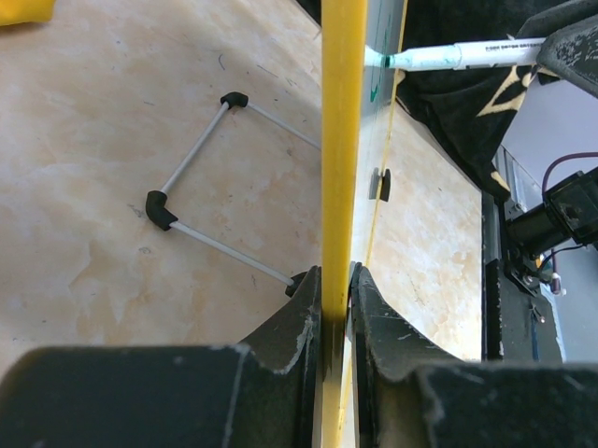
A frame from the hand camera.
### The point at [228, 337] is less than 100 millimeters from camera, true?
No

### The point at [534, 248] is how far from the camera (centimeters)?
53.3 centimeters

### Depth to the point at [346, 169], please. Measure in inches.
3.0 inches

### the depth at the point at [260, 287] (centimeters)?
26.3 centimeters

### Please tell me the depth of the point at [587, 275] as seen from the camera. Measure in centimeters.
70.8 centimeters

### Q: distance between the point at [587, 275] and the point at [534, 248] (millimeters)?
284 millimeters

